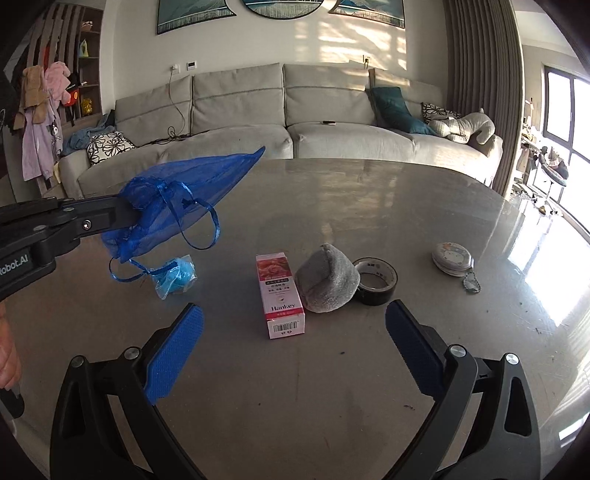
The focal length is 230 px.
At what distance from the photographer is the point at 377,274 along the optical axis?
0.713 ft

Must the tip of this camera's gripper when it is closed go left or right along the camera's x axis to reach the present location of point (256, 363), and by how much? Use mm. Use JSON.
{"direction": "left", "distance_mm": 30}

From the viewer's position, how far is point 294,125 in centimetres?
140.0

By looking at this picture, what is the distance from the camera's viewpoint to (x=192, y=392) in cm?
13.0

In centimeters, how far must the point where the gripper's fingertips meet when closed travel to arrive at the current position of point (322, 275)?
5.7

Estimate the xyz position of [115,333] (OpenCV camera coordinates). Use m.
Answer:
(-0.179, 0.090, 0.160)

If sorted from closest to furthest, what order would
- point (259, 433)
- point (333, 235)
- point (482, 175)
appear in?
point (259, 433) → point (333, 235) → point (482, 175)

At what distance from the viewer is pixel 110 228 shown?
0.088 meters

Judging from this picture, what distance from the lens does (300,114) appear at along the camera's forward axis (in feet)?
4.931

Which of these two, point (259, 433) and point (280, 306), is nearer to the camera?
point (259, 433)

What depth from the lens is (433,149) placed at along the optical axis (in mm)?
1149

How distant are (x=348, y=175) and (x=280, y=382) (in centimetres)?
45.2

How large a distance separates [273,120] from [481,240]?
1.594 metres

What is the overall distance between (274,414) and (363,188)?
410 mm

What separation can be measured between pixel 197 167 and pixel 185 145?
1204 mm

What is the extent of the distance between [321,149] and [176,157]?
794 mm

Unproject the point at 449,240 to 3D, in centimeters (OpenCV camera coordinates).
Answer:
(23.2, -0.5, 28.2)

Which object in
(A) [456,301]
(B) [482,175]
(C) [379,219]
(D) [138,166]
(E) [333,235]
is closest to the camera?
(A) [456,301]

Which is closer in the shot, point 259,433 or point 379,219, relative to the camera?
point 259,433

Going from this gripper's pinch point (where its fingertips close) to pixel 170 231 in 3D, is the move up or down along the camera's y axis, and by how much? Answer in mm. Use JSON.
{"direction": "up", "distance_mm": 43}

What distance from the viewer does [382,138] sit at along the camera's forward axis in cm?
113.6

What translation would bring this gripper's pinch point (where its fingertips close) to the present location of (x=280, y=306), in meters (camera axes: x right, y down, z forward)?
(-0.011, 0.010, 0.034)

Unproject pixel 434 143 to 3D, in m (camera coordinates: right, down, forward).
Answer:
(0.906, -0.649, 1.159)

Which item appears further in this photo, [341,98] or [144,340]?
[341,98]

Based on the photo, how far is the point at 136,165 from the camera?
3.385ft

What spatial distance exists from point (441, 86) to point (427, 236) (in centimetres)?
253.0

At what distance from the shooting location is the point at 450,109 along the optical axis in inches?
66.20
